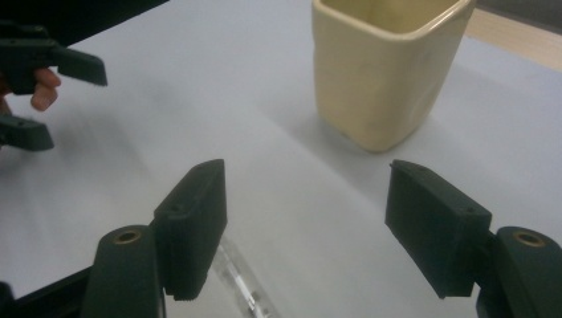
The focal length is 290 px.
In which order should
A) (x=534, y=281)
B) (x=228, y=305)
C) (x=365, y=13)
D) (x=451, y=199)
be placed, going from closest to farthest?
(x=534, y=281)
(x=451, y=199)
(x=228, y=305)
(x=365, y=13)

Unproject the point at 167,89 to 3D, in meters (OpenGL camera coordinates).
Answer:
(-0.132, 0.081, -0.336)

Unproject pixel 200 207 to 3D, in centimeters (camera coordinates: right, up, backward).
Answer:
(-2.0, -1.2, -7.2)

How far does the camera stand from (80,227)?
0.792 feet

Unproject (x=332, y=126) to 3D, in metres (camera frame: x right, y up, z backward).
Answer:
(0.049, 0.031, -0.273)

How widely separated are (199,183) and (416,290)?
17.1 cm

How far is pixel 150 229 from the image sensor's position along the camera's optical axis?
6.7 cm

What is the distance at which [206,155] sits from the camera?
271 millimetres

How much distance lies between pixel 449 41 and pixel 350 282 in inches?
6.72

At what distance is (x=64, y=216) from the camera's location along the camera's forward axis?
250 millimetres

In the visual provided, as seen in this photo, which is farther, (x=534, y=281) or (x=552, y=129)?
(x=552, y=129)

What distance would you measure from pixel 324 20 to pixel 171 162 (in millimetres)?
181

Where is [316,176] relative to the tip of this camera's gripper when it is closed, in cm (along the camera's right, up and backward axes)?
(2.1, -0.9, -13.1)

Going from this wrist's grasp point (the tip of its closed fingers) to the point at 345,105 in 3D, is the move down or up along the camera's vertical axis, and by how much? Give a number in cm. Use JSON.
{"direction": "up", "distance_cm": 4.8}

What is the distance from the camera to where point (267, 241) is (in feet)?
0.71

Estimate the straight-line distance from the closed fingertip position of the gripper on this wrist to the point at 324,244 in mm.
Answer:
114

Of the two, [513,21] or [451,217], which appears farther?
[513,21]

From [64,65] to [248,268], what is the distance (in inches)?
8.94

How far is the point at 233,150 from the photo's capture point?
0.889 ft

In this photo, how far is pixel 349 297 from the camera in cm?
18.7

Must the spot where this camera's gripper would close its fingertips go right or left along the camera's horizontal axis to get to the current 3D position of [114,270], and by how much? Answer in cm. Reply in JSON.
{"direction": "left", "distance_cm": 4.1}

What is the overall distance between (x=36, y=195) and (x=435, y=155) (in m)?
0.36

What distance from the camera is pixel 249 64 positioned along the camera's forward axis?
1.131ft

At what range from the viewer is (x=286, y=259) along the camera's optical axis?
0.21 m

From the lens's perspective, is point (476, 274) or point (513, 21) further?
point (513, 21)

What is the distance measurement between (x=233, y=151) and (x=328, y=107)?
95 mm

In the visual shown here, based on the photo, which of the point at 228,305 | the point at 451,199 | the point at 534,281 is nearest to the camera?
the point at 534,281
